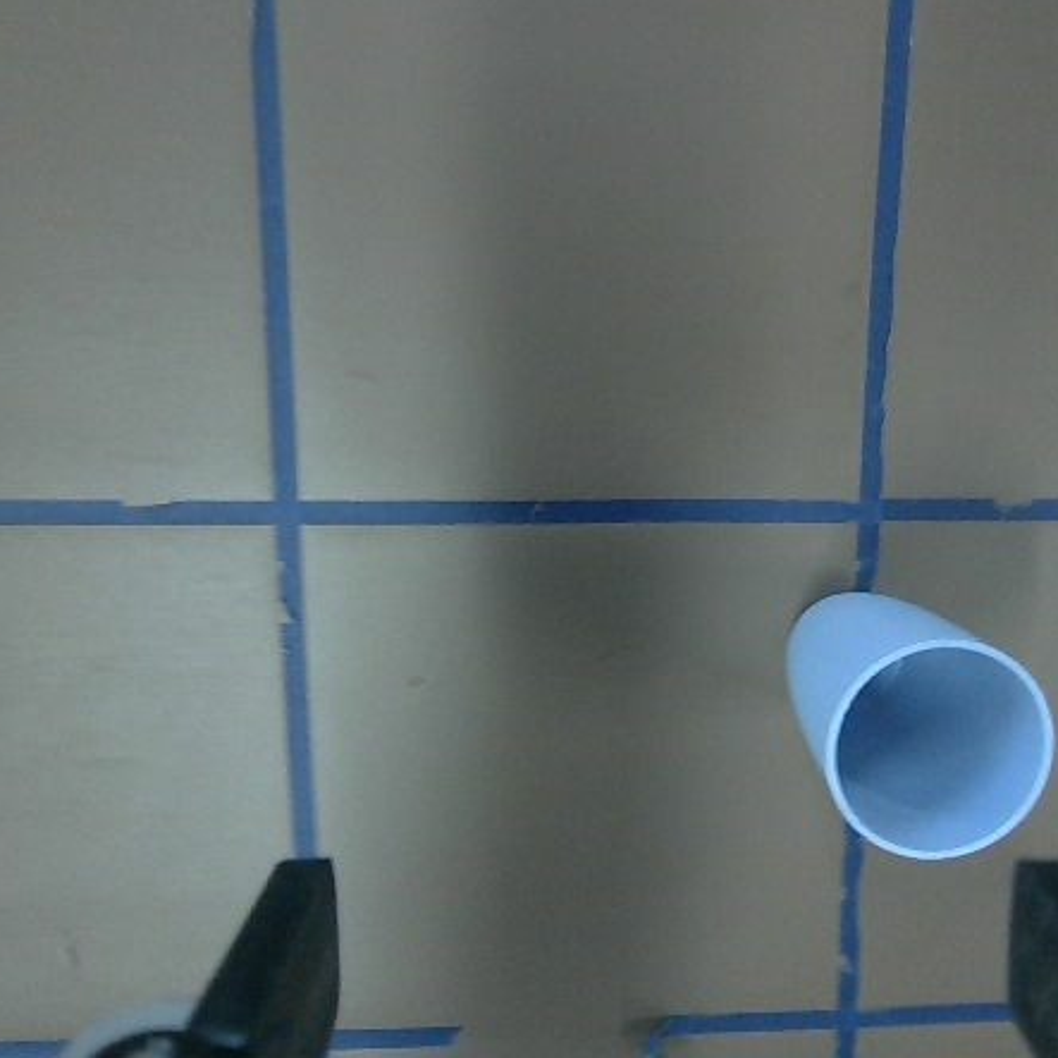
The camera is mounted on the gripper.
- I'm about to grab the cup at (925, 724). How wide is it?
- Somewhere near 76 mm.
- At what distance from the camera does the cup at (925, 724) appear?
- I'd estimate 449 mm.
